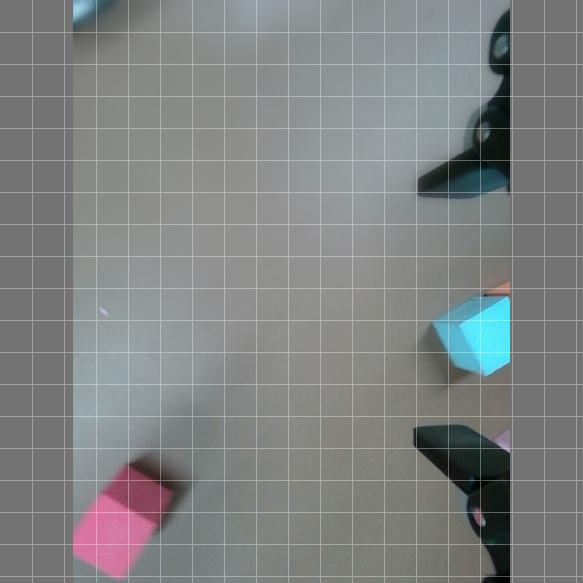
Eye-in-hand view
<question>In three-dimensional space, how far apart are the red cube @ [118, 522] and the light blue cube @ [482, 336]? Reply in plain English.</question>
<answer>My estimate is 38.3 centimeters.</answer>
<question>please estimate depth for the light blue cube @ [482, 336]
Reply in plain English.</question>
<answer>I'd say 37.3 centimeters.</answer>
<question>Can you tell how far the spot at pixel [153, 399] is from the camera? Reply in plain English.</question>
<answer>41.6 centimeters.</answer>
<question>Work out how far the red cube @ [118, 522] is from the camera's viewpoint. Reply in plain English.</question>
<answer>Around 35.6 centimeters.</answer>
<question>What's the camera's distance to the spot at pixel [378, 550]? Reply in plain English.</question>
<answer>Estimated at 43.4 centimeters.</answer>
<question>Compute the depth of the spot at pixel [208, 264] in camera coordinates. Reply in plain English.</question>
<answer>Approximately 42.1 centimeters.</answer>
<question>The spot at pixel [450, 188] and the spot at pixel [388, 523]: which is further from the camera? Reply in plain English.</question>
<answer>The spot at pixel [388, 523] is further away.</answer>
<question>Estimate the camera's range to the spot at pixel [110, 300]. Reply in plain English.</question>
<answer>About 41.3 centimeters.</answer>
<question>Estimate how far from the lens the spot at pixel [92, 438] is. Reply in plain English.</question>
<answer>Around 41.1 centimeters.</answer>
